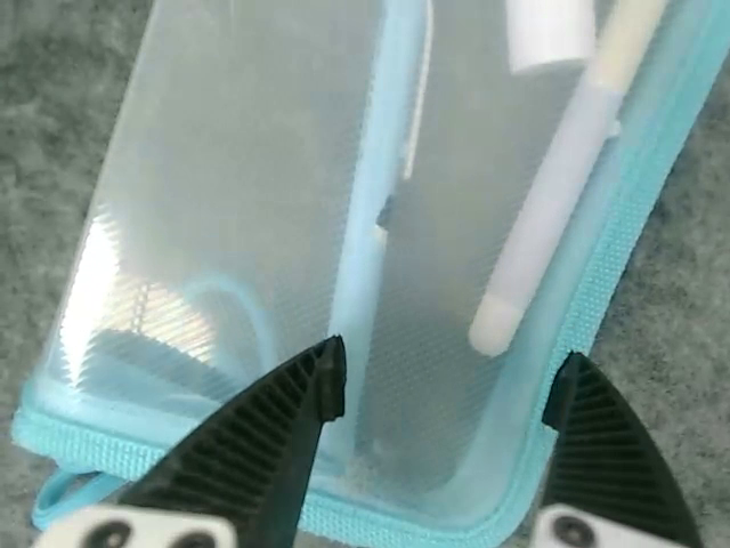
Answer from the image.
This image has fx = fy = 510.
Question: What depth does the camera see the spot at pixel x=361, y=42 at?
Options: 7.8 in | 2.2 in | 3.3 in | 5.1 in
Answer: 5.1 in

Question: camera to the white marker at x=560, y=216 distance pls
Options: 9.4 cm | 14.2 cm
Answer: 14.2 cm

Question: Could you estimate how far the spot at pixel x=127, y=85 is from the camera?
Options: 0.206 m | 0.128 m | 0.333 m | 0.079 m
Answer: 0.128 m

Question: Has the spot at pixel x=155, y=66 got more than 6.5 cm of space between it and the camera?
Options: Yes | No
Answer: Yes

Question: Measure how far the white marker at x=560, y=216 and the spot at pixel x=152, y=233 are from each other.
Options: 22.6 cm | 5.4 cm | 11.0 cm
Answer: 11.0 cm

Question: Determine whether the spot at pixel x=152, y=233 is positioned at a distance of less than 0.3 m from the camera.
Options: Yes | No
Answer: Yes

